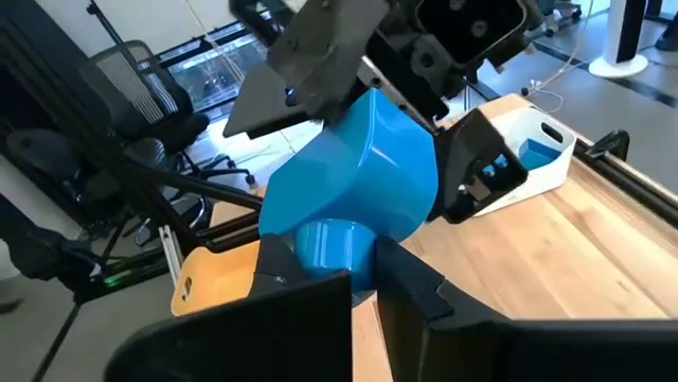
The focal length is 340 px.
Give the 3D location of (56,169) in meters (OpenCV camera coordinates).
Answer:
(-1.445, -0.114, 1.702)

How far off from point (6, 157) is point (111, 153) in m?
2.538

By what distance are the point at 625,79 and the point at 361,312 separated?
97.93 inches

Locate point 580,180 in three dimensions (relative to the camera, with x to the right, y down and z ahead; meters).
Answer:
(0.375, -0.018, 0.549)

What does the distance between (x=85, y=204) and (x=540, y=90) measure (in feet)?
11.242

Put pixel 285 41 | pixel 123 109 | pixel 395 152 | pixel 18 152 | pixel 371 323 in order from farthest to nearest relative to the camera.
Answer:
pixel 123 109
pixel 18 152
pixel 371 323
pixel 285 41
pixel 395 152

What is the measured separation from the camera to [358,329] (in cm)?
47.6

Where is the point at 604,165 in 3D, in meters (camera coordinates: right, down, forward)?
(0.412, -0.043, 0.545)

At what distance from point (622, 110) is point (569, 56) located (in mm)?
797

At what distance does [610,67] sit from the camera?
7.229ft

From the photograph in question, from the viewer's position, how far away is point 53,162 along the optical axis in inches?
67.02

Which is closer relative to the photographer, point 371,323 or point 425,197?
point 425,197

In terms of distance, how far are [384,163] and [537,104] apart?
248.0cm

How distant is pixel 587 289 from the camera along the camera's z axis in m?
0.420

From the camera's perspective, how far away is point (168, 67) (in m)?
2.951

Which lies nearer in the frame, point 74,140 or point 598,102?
point 74,140

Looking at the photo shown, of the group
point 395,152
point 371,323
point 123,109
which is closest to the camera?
point 395,152

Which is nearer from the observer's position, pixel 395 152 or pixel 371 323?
pixel 395 152

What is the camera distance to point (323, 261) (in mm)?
93

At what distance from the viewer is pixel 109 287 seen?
0.723 metres

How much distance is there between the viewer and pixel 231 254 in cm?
62.1

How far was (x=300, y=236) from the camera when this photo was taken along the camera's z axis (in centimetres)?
10.1
